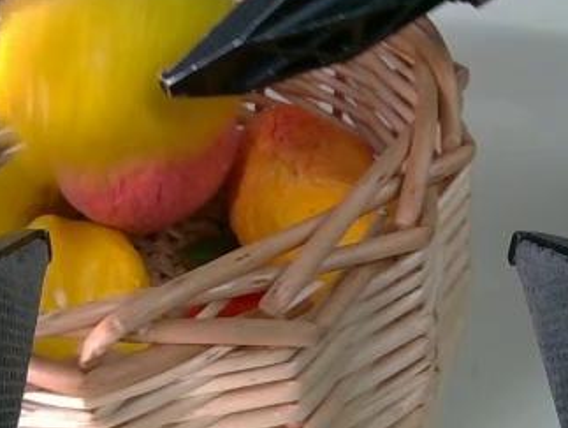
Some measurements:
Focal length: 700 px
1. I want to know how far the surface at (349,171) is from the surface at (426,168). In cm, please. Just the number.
6.3
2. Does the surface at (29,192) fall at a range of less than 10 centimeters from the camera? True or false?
false
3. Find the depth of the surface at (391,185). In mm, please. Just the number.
141
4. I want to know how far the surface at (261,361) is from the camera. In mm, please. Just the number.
125
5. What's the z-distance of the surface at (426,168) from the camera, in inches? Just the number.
5.6
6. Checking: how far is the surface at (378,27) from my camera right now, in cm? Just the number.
14.8
